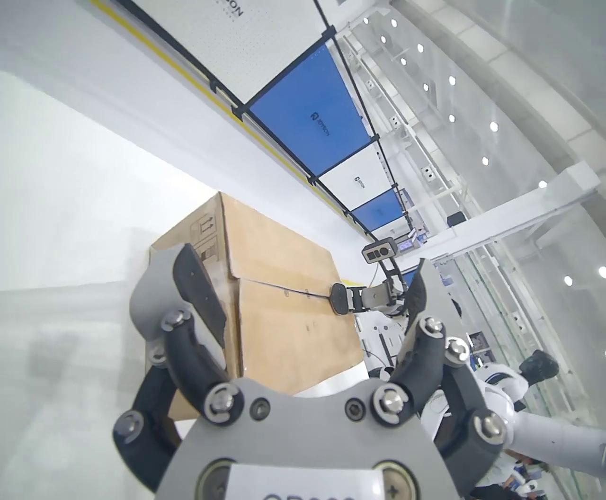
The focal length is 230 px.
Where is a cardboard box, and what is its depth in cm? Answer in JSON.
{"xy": [272, 280], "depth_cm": 29.1}
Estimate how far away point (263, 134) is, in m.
2.504
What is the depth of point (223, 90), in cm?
201.8
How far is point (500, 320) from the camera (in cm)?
561.2
